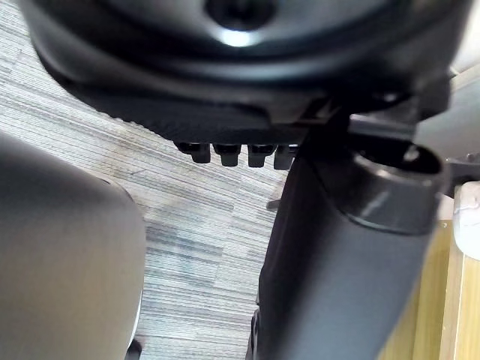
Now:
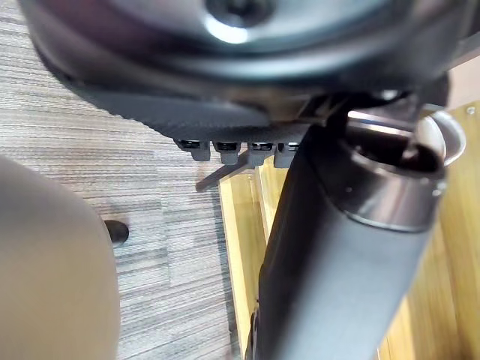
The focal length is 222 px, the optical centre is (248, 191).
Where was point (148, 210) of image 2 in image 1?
[221, 209]
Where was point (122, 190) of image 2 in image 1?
[209, 184]
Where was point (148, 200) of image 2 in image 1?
[225, 201]
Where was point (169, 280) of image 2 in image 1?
[214, 279]
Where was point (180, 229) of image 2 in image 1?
[240, 236]
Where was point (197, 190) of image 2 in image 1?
[267, 208]
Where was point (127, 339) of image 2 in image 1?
[161, 318]
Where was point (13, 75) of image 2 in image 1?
hidden
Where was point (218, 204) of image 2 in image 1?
hidden
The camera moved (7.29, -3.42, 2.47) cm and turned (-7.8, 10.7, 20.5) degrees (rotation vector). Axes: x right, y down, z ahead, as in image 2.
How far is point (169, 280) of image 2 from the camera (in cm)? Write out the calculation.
In image 1: (214, 279)
Lens distortion: small
With the camera's turn undone = (214, 279) rotated by (7.8, -10.7, -20.5) degrees = (201, 262)
Disparity in x = 201 - 169 = 32 px
Pixels from centre = 201 - 248 = -47 px
Depth = (focal length × move right - pixels from centre × move ahead) / disparity = (222 × 7.29 - (-47) × 2.47) / 32 = (1618.38 - (-116.09)) / 32 = 1734.47 / 32 = 54.2 cm
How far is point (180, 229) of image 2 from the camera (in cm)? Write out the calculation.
In image 1: (240, 236)
Lens distortion: small
With the camera's turn undone = (240, 236) rotated by (7.8, -10.7, -20.5) degrees = (210, 214)
Disparity in x = 210 - 180 = 30 px
Pixels from centre = 210 - 248 = -38 px
Depth = (focal length × move right - pixels from centre × move ahead) / disparity = (222 × 7.29 - (-38) × 2.47) / 30 = (1618.38 - (-93.86)) / 30 = 1712.24 / 30 = 57.1 cm
